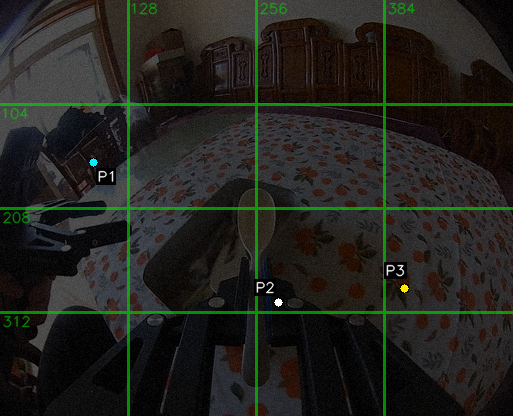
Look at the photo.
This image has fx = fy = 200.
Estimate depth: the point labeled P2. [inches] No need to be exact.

3 inches

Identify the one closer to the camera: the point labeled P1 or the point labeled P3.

the point labeled P3

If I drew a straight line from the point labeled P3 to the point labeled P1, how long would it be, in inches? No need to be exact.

67 inches

